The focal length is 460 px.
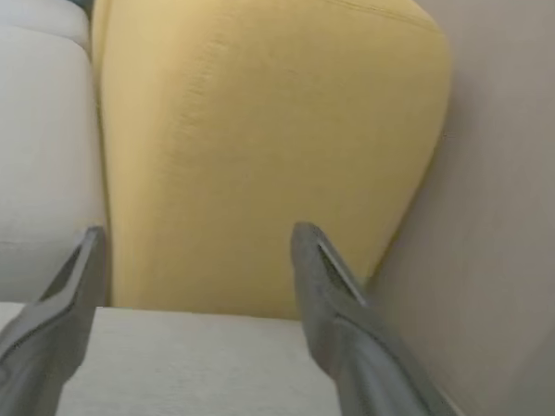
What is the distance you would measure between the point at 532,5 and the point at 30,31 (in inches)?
48.77

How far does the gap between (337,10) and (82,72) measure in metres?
0.88

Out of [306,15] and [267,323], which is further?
[267,323]

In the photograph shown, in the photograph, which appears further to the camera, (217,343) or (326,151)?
(326,151)

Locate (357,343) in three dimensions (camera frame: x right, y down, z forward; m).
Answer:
(0.013, 0.023, 0.080)

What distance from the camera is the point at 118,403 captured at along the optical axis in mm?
293

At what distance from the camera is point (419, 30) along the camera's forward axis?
462 millimetres

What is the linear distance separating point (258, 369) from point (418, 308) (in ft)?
0.82

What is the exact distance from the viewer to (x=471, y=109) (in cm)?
52.8

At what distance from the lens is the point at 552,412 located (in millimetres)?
427

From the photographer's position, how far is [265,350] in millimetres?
406

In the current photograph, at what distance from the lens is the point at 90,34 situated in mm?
1696

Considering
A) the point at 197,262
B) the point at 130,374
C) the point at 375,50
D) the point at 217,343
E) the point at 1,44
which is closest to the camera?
the point at 130,374

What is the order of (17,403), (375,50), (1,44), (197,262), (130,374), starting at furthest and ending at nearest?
1. (1,44)
2. (197,262)
3. (375,50)
4. (130,374)
5. (17,403)

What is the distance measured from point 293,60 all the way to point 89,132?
50.9cm

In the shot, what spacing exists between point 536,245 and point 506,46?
20.2 cm

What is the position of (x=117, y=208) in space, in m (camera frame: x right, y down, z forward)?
(-0.207, 0.000, 0.567)

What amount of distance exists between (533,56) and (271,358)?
14.68 inches

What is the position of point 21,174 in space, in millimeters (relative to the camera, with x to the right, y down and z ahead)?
(-330, -43, 544)

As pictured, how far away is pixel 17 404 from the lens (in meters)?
0.06

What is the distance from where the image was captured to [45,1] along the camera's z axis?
1.76 meters

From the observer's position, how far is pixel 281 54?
405 mm

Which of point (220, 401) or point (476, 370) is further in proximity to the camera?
point (476, 370)
